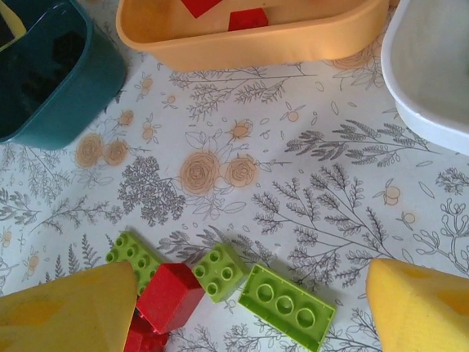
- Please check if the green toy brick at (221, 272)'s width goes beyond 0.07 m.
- no
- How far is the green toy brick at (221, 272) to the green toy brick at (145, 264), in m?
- Just about 0.077 m.
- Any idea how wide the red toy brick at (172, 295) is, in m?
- Best guess: 0.041 m.
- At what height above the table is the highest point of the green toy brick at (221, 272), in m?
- Its top is 0.025 m up.
